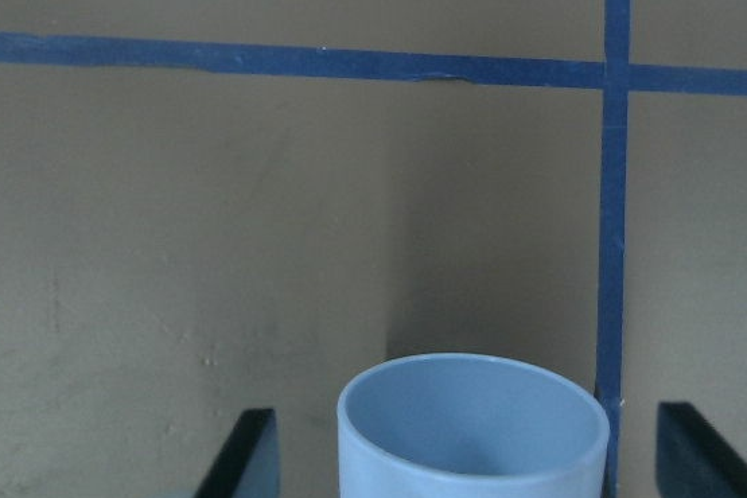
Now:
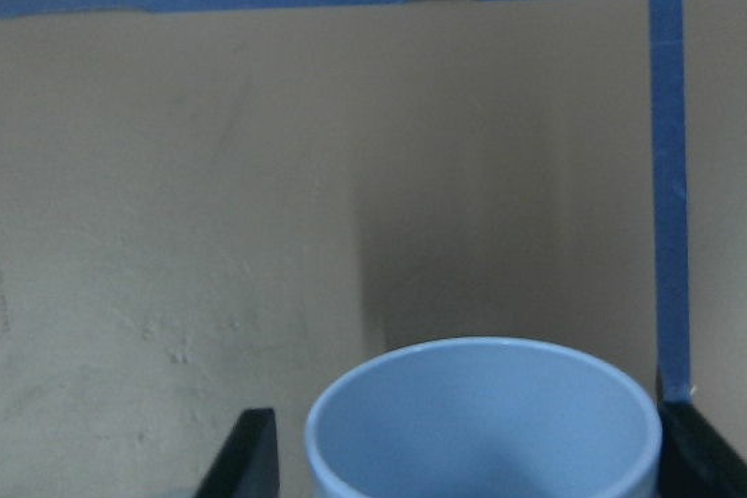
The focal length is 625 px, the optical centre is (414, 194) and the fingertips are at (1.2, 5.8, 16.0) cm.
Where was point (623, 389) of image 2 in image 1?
[579, 398]
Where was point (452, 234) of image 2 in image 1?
[441, 268]
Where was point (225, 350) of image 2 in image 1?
[247, 356]
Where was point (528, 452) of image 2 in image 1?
[495, 447]
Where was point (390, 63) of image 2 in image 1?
[402, 128]
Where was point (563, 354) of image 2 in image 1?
[527, 369]
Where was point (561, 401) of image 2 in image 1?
[524, 406]
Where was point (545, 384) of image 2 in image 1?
[513, 391]
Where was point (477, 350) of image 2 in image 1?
[459, 362]
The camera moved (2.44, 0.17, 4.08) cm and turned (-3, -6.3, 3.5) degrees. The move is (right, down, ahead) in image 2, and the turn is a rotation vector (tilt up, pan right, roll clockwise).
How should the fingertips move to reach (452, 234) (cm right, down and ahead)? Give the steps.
Match in image 1: (441, 268)
Lens distortion: small
Corrected for the turn = (441, 268) rotated by (3, 6.3, -3.5) degrees = (514, 232)
Shift in x = 514 - 452 = 62 px
Pixels from centre = 514 - 414 = 100 px
Depth = (focal length * move right - pixels from centre * move ahead) / shift = (625 * 2.44 - 100 * 4.08) / 62 = (1525 - 408) / 62 = 1117 / 62 = 18.0 cm
Right of the camera = (x - centre x) * depth / focal length = (452 - 414) * 18.0 / 625 = 1.1 cm
Down from the camera = (y - centre y) * depth / focal length = (234 - 194) * 18.0 / 625 = 1.2 cm
Offset = (right, down, depth) - fingertips = (1.1, 1.2, 18.0) - (1.2, 5.8, 16.0) = (-0.1, -4.6, 2.0) cm
Between the fingers? no
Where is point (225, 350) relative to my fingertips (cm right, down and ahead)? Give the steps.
Match in image 1: (247, 356)
Lens distortion: small
Corrected for the turn = (247, 356) rotated by (3, 6.3, -3.5) degrees = (329, 326)
Shift in x = 329 - 225 = 104 px
Pixels from centre = 329 - 414 = -85 px
Depth = (focal length * move right - pixels from centre * move ahead) / shift = (625 * 2.44 - (-85) * 4.08) / 104 = (1525 - (-346.8)) / 104 = 1871.8 / 104 = 18.0 cm
Right of the camera = (x - centre x) * depth / focal length = (225 - 414) * 18.0 / 625 = -5.4 cm
Down from the camera = (y - centre y) * depth / focal length = (350 - 194) * 18.0 / 625 = 4.5 cm
Offset = (right, down, depth) - fingertips = (-5.4, 4.5, 18.0) - (1.2, 5.8, 16.0) = (-6.6, -1.3, 2.0) cm
Between the fingers? no
